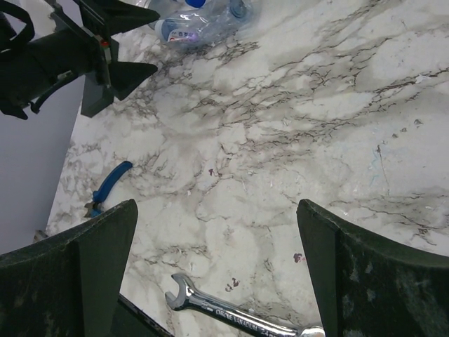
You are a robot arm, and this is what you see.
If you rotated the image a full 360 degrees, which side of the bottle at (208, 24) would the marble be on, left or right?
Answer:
Right
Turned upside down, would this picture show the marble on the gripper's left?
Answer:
Yes
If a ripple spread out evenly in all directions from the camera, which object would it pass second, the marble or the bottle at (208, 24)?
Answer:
The bottle
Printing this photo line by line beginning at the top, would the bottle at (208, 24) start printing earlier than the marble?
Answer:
Yes
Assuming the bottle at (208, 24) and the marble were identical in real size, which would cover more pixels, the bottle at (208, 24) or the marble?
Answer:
The marble
